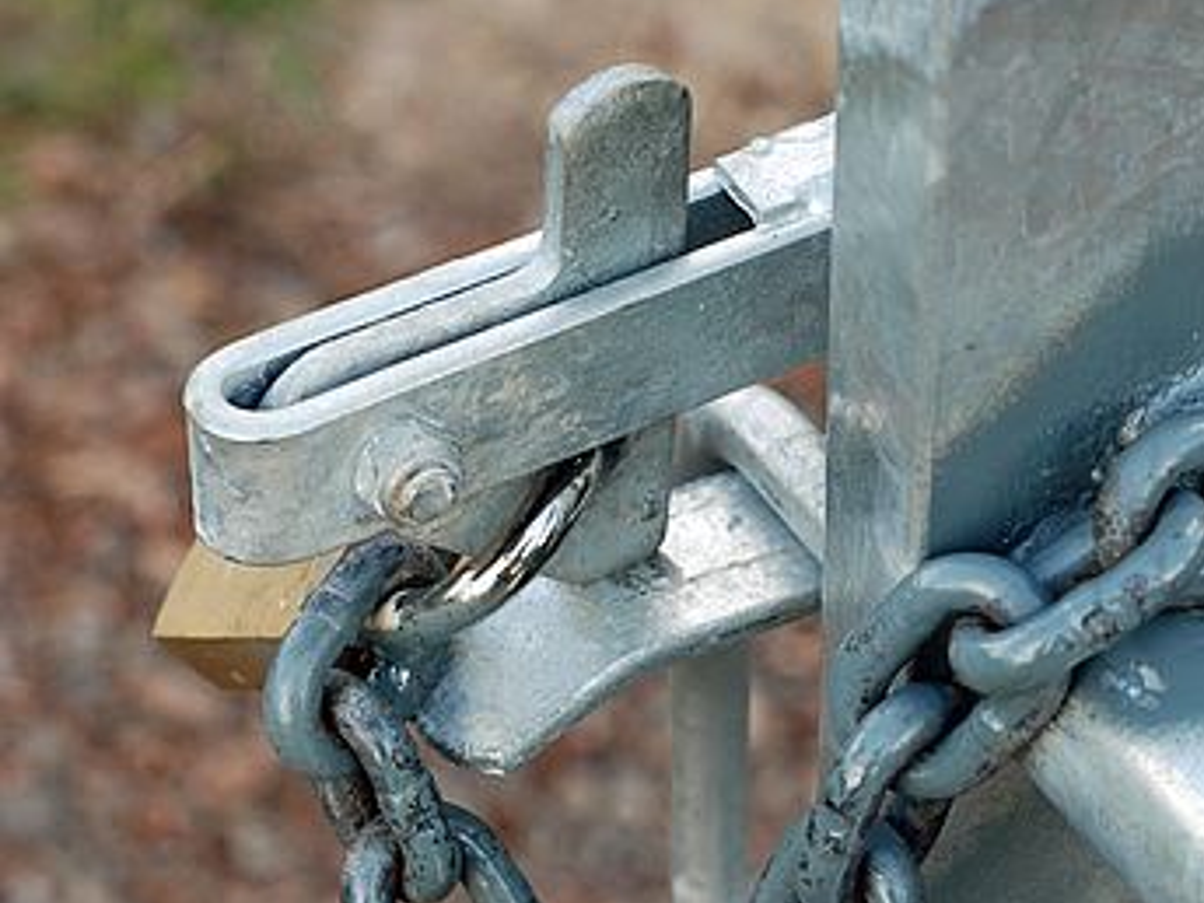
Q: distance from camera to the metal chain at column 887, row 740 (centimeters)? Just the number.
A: 95.2
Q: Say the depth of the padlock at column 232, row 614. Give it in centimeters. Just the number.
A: 105.6
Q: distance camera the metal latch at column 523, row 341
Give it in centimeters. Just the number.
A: 95.8
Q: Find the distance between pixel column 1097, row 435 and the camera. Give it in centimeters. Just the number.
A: 96.5
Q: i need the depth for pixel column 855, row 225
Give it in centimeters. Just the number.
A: 93.3
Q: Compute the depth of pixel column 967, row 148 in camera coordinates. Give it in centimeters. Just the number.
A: 90.2
